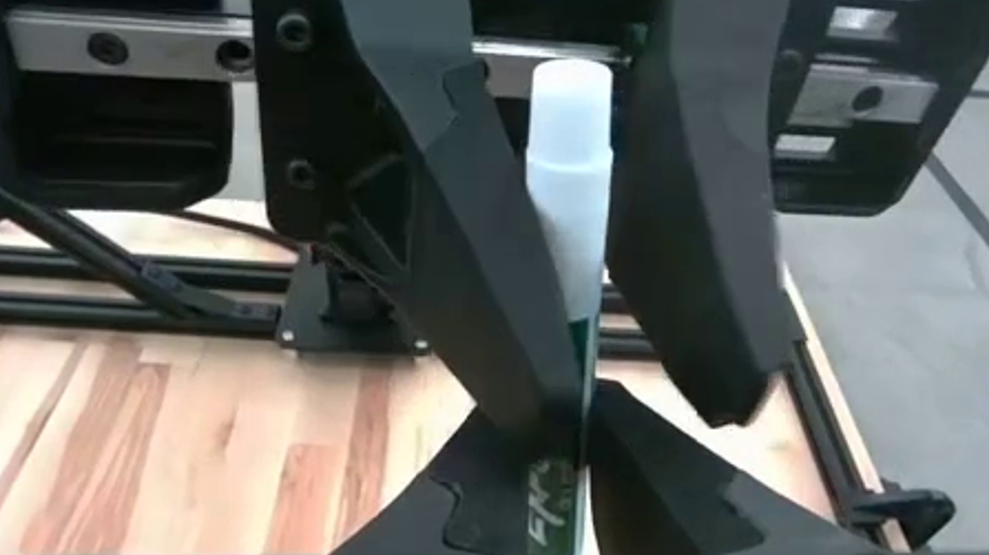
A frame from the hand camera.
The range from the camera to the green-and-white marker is 7.3 centimetres.
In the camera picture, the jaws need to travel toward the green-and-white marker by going up.
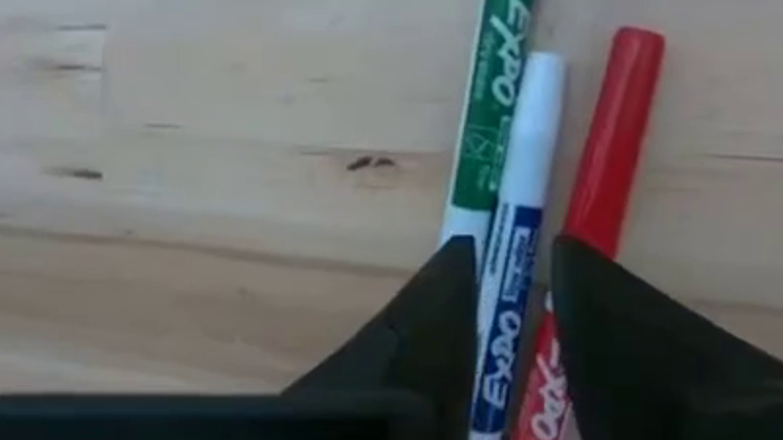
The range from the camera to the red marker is 12.4 centimetres.
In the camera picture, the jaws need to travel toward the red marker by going up.
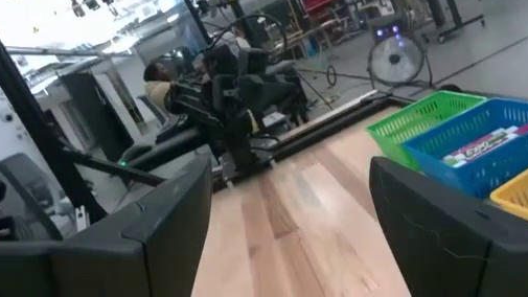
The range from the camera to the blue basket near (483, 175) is 37.3 centimetres.
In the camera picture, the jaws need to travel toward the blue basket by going down.
